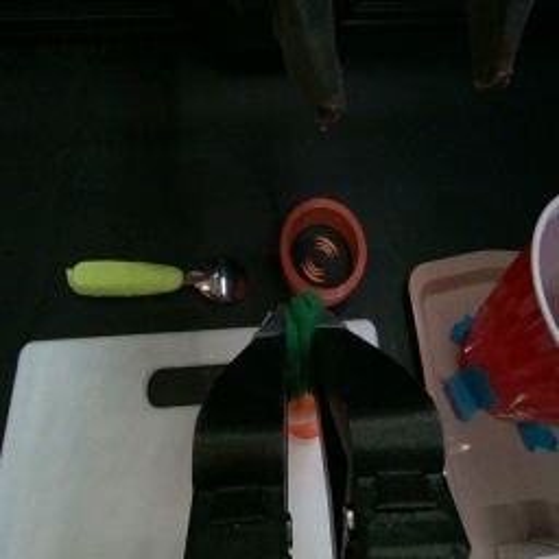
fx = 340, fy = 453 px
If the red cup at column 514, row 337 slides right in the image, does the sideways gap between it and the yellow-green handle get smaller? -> no
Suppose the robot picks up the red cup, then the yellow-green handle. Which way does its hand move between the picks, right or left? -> left
